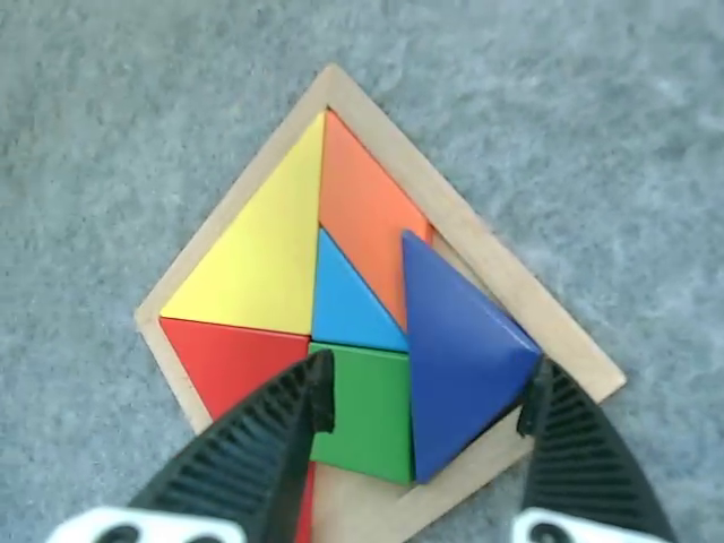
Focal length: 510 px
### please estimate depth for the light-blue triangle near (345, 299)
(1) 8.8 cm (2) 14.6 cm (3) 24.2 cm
(2) 14.6 cm

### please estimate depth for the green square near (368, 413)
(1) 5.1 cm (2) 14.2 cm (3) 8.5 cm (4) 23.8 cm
(2) 14.2 cm

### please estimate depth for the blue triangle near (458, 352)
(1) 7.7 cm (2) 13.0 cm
(2) 13.0 cm

